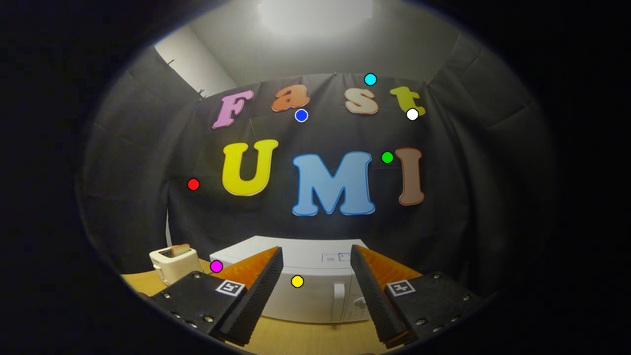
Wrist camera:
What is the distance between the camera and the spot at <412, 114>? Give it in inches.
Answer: approx. 27.8 inches
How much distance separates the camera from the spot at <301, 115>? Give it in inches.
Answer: approx. 29.2 inches
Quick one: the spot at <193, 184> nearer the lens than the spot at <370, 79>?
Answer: yep
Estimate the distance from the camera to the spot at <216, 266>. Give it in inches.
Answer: approx. 10.4 inches
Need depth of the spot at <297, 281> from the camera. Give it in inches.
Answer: approx. 10.0 inches
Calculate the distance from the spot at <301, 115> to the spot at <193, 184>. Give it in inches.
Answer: approx. 28.3 inches
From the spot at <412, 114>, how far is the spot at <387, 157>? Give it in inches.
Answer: approx. 14.8 inches
